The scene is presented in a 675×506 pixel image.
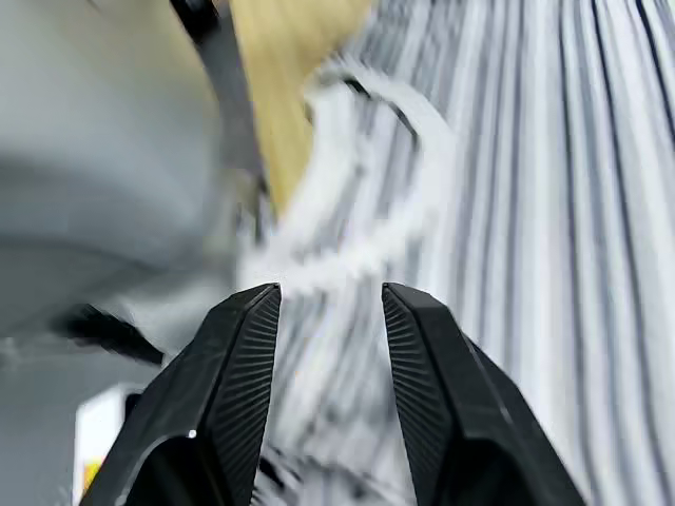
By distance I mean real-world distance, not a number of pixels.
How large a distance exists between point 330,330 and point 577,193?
127mm

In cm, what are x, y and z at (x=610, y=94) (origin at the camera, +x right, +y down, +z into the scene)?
(13.6, -8.8, 15.7)

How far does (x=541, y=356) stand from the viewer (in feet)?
0.391

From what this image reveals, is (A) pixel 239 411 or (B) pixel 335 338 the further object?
(B) pixel 335 338

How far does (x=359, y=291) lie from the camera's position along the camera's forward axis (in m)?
0.157

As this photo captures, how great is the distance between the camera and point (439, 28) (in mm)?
228

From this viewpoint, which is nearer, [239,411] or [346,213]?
[239,411]

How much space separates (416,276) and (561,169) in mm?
84

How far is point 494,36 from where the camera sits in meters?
0.205

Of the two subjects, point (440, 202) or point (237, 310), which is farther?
point (440, 202)

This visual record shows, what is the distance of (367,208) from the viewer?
17.9 centimetres

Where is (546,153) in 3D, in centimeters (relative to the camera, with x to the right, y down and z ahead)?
(10.2, -5.7, 15.6)

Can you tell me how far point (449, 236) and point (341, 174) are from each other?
3.14 inches

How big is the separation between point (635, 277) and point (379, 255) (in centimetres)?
10.1

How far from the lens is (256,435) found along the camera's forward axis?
0.073m

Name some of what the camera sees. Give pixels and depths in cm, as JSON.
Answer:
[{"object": "collar", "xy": [369, 211], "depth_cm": 17.8}]

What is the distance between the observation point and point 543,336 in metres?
0.122

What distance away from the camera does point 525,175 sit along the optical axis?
15.5 centimetres
